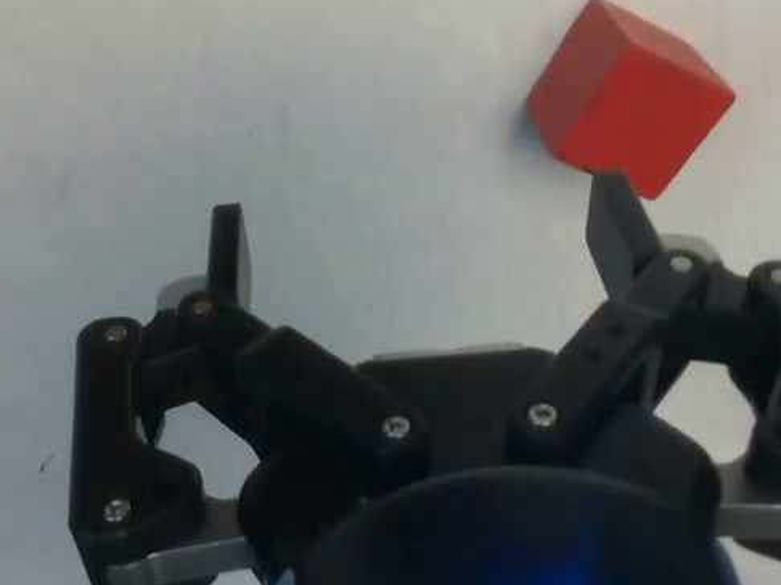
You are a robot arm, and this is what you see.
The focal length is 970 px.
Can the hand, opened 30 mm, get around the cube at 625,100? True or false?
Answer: false
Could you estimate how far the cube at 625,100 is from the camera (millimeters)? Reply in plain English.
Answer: The distance between the lens and the cube at 625,100 is 348 mm.
